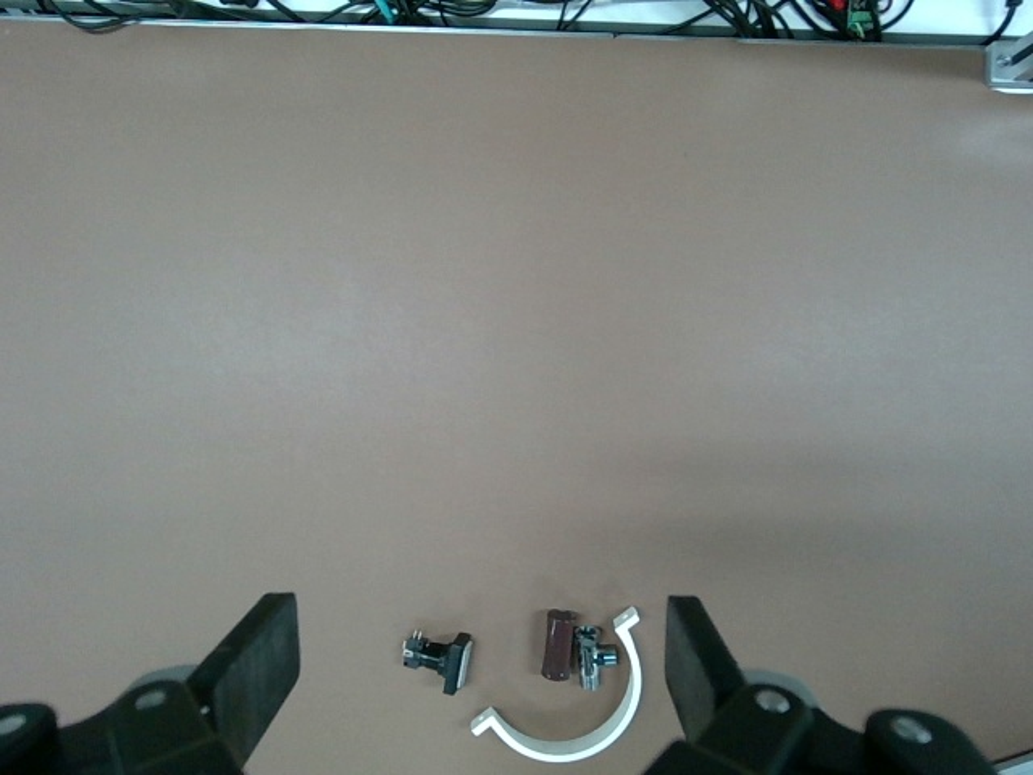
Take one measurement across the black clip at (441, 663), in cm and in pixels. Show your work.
Actual size ≈ 6.6 cm
Edges: (402, 662), (468, 664)
Size in pixels = √((468 − 402)² + (664 − 662)²) = 66 px
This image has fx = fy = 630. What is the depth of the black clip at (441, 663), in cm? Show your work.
Distance from the camera = focal length × actual size / size in pixels = 630 × 6.6 / 66 = 63.0 cm
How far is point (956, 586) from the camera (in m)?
0.63
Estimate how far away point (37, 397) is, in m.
0.62
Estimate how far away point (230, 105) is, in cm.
62.3
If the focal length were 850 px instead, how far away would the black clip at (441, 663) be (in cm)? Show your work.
Distance from the camera = focal length × actual size / size in pixels = 850 × 6.6 / 66 = 85.0 cm
